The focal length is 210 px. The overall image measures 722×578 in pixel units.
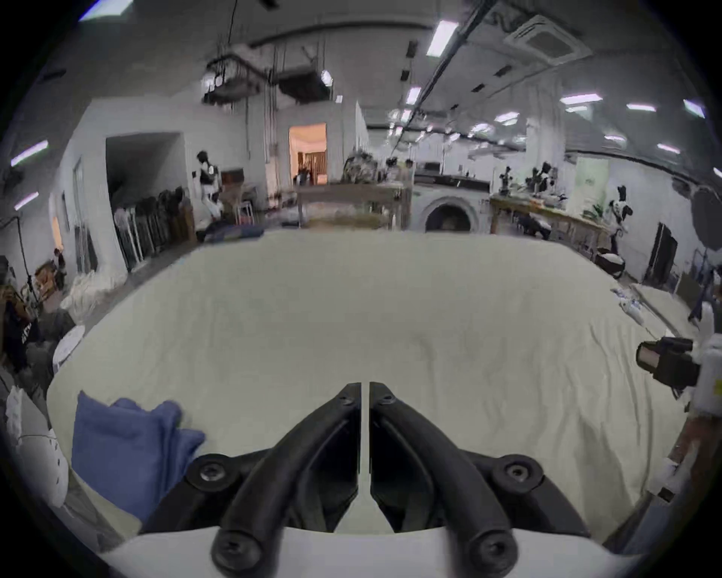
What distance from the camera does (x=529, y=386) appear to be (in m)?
0.247

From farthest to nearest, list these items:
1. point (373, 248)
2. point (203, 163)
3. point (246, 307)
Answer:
point (203, 163), point (373, 248), point (246, 307)

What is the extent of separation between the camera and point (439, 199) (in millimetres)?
1328

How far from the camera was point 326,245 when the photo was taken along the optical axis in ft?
2.494

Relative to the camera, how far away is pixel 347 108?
4629 mm

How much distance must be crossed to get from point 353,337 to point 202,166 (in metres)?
3.884

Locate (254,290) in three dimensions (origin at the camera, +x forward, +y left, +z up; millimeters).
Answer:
(477, 259, -3)

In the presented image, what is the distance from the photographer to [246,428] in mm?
204

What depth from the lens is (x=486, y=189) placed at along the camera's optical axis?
1.253 m

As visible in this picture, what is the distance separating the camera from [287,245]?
766mm

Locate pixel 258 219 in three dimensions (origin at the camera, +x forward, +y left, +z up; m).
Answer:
(4.281, 2.287, 1.555)

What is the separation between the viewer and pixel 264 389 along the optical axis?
25.9 centimetres

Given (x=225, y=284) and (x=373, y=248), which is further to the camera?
(x=373, y=248)

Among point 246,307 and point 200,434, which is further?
point 246,307

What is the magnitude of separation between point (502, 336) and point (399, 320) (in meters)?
0.206

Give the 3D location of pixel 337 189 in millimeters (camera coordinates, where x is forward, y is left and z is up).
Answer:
(1423, 168, 717)

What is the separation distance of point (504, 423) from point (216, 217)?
401.4 centimetres

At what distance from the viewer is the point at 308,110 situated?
4.629m

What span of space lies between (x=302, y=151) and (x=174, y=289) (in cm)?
658.5

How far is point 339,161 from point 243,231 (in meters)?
5.683

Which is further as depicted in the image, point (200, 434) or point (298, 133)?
point (298, 133)

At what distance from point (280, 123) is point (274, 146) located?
81.7cm

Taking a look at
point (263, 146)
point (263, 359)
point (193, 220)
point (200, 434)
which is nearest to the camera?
point (200, 434)
